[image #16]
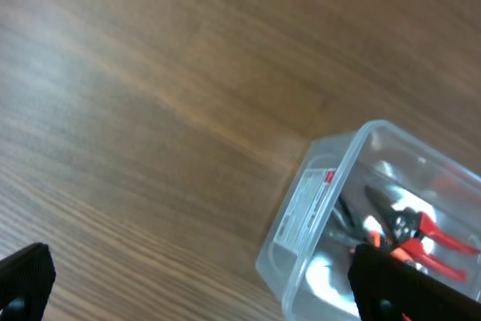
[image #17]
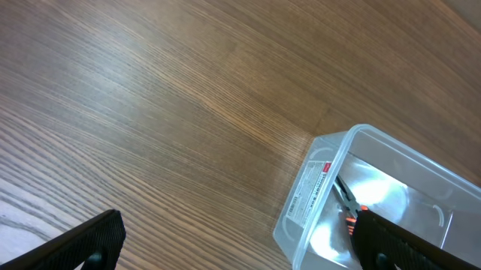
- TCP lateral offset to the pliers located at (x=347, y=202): Right by 158 mm
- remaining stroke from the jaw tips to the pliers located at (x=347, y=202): 209 mm
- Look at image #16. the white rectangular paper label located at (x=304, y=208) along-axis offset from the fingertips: 161 mm
